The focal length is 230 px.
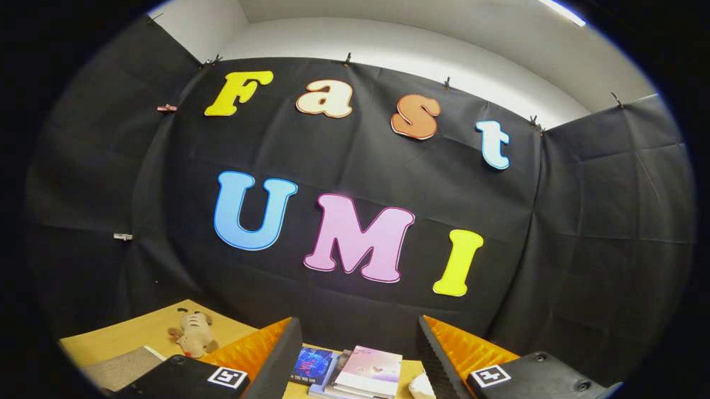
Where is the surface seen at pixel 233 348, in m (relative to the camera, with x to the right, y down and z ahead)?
(-0.065, 0.085, 0.084)

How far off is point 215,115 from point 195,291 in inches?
37.30

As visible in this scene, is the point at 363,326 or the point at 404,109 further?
the point at 404,109

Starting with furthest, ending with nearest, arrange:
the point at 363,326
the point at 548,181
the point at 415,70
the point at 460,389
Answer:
the point at 415,70 > the point at 548,181 > the point at 363,326 > the point at 460,389

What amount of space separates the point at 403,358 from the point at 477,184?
901 mm

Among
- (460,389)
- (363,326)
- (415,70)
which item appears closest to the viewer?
(460,389)

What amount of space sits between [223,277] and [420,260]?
791 mm

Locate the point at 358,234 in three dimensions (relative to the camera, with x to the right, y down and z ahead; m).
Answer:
(0.014, 0.141, 0.821)

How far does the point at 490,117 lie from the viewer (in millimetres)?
953

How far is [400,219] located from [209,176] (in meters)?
0.815

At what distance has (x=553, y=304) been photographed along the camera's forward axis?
0.615m

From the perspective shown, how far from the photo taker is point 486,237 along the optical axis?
84.3 centimetres

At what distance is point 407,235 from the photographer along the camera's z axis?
0.828 metres

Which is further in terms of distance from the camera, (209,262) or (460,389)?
(209,262)

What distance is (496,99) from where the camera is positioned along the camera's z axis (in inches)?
40.03

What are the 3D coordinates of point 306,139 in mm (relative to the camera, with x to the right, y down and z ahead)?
(-191, -276, 880)

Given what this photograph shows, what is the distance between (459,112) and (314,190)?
30.05 inches

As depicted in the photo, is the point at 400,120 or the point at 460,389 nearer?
the point at 460,389

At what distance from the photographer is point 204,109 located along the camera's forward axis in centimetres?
92.4

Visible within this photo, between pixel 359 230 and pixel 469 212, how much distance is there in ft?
1.475

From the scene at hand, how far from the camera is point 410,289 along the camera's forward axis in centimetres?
79.6

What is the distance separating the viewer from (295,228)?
822 millimetres

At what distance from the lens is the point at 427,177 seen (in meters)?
0.869
